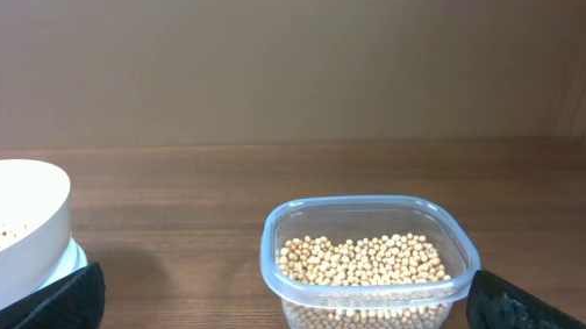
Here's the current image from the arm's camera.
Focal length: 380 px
(1) depth of the spot at pixel <302, 170>
1: 55.1 cm
2: 92.1 cm
Solution: 1
(2) depth of the spot at pixel <431, 127>
1: 64.3 cm
2: 111.6 cm
3: 37.0 cm
Solution: 1
(3) depth of the spot at pixel <279, 198>
1: 48.4 cm
2: 225.5 cm
3: 22.4 cm
4: 104.5 cm
Solution: 1
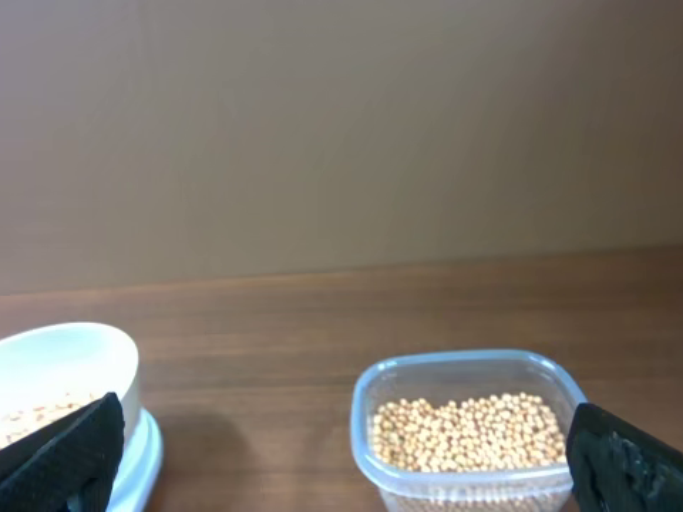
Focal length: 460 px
(4) depth of the spot at pixel <409, 196>
1: 61.3 cm
2: 173.6 cm
3: 292.0 cm
4: 103.2 cm
Solution: 1
(5) depth of the spot at pixel <575, 73>
1: 207.1 cm
2: 54.0 cm
3: 105.8 cm
Solution: 2
(6) depth of the spot at pixel <404, 293>
1: 58.9 cm
2: 36.3 cm
Solution: 1
